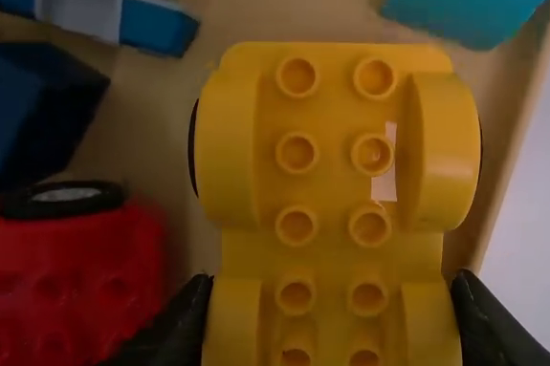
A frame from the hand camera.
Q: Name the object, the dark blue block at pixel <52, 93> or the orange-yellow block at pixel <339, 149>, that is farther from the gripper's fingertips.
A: dark blue block
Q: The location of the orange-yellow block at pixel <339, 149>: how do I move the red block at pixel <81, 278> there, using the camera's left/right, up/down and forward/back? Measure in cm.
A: right: 6.1, up: 3.1, back: 1.3
